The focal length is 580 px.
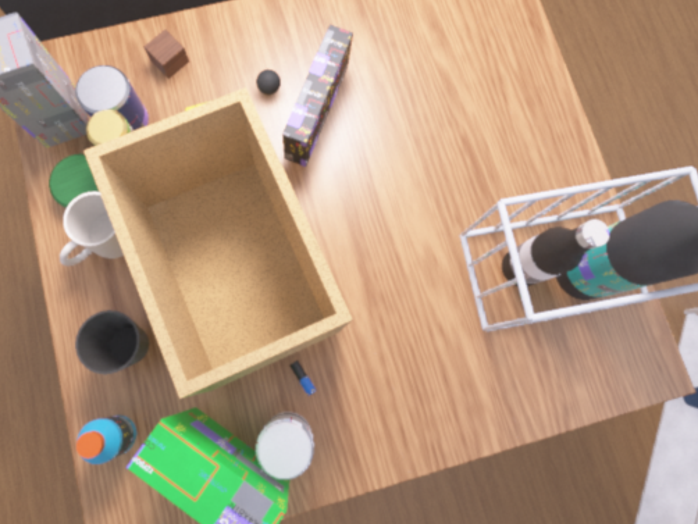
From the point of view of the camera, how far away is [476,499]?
155.1cm

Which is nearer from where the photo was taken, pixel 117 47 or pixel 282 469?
pixel 282 469

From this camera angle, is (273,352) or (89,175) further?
(89,175)

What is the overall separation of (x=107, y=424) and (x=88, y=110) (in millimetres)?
417

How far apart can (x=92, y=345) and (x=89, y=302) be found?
91mm

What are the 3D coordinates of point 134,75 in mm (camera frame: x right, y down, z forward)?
(-341, -296, 902)

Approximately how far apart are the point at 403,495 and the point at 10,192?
4.428ft

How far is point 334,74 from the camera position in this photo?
82.3cm

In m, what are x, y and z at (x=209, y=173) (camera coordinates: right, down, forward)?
(-0.205, -0.130, 0.843)

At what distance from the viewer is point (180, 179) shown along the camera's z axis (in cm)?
82.0

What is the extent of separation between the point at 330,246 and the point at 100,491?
0.462m

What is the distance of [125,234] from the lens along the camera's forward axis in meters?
0.637

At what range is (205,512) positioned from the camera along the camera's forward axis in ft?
1.984

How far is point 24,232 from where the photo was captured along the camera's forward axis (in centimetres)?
157.7

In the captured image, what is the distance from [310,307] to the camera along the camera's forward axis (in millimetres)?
856

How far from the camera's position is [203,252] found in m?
0.858

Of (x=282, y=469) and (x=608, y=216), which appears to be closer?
(x=282, y=469)
